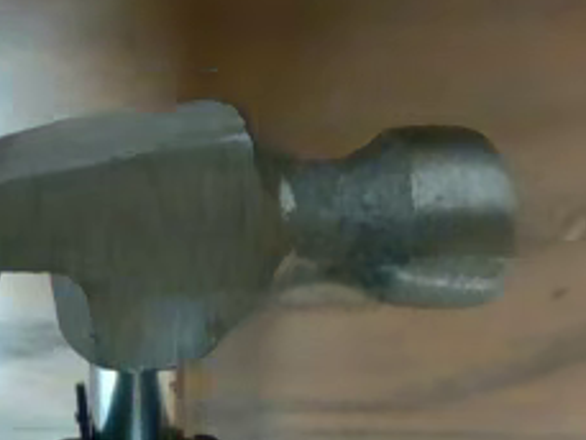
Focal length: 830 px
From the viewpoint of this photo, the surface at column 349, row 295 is 5 in away.
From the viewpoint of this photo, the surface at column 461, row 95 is 4 in away.
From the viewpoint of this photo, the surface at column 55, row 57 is 4 in away.
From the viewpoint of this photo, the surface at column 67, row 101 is 4 in away.
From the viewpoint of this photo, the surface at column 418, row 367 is 5 in away.
